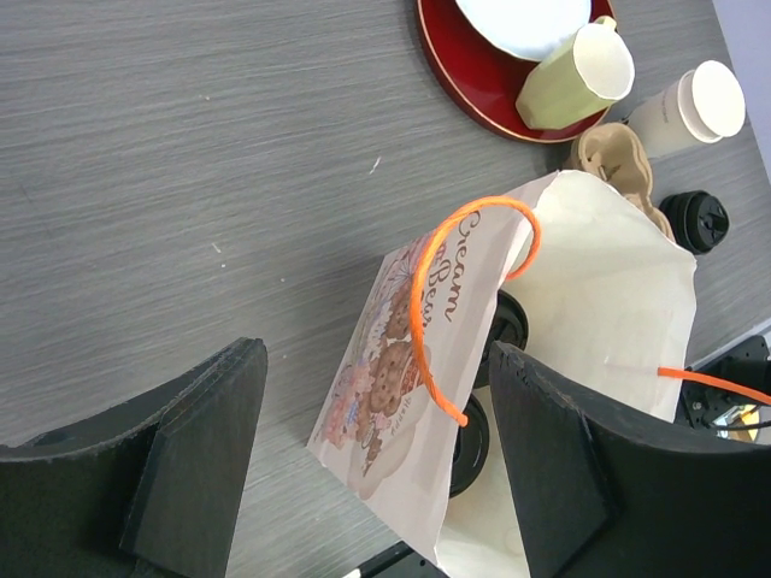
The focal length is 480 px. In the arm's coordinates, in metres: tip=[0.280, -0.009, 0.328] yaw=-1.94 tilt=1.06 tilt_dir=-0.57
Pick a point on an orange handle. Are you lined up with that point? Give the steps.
Orange handle: pixel (422, 349)
Spot straight below the gripper: (262, 356)
Gap right in the picture: about 0.064 m
Gap up in the picture: about 0.002 m
Picture right, in the arm's axes = (cos(yaw), sin(yaw)) = (cos(-1.94), sin(-1.94)) = (-0.361, -0.933)
Picture up, in the arm's axes = (-sin(yaw), cos(yaw)) = (0.933, -0.361)
Move = gap right * picture right + gap up * picture up = 0.064 * (-0.361, -0.933) + 0.002 * (0.933, -0.361) = (-0.021, -0.060) m
Goal = tip + move = (0.280, -0.009) + (-0.021, -0.060) = (0.259, -0.069) m
Length of the move = sqrt((-0.021)^2 + (-0.060)^2) = 0.064 m
Lined up (within 0.02 m)? 0.064 >= 0.02, so no
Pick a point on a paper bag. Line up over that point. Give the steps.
Paper bag: pixel (606, 298)
Spot straight below the gripper: (262, 356)
Gap right in the picture: about 0.210 m
Gap up in the picture: about 0.039 m
Picture right, in the arm's axes = (cos(yaw), sin(yaw)) = (cos(-1.94), sin(-1.94)) = (-0.361, -0.933)
Picture up, in the arm's axes = (-sin(yaw), cos(yaw)) = (0.933, -0.361)
Move = gap right * picture right + gap up * picture up = 0.210 * (-0.361, -0.933) + 0.039 * (0.933, -0.361) = (-0.039, -0.210) m
Goal = tip + move = (0.280, -0.009) + (-0.039, -0.210) = (0.241, -0.219) m
Length of the move = sqrt((-0.039)^2 + (-0.210)^2) = 0.214 m
Lined up before moving (within 0.02 m)? 0.214 >= 0.02, so no
